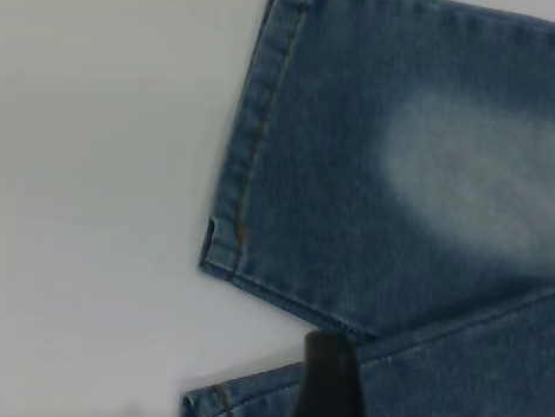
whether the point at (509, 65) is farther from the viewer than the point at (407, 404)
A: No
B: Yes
B

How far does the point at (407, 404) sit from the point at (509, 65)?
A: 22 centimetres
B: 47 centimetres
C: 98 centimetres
A

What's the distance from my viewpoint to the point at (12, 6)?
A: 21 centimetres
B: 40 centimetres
B

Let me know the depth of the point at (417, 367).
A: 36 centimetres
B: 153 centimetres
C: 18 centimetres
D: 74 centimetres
A

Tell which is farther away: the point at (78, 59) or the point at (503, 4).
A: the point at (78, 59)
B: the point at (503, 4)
B

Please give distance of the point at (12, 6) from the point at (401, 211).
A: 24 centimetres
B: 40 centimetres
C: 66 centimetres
A

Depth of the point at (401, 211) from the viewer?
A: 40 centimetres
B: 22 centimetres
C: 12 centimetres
A

